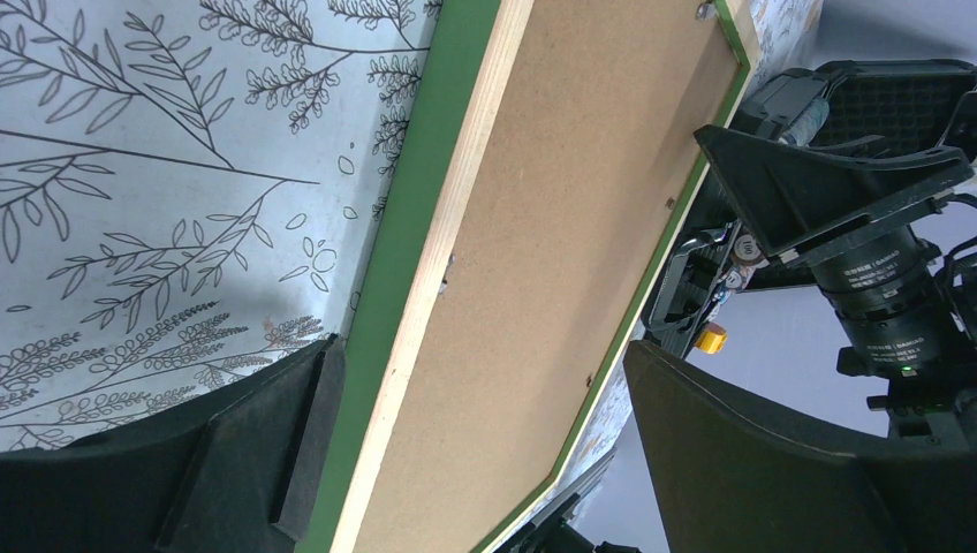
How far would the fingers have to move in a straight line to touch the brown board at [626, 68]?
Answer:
Roughly 153mm.
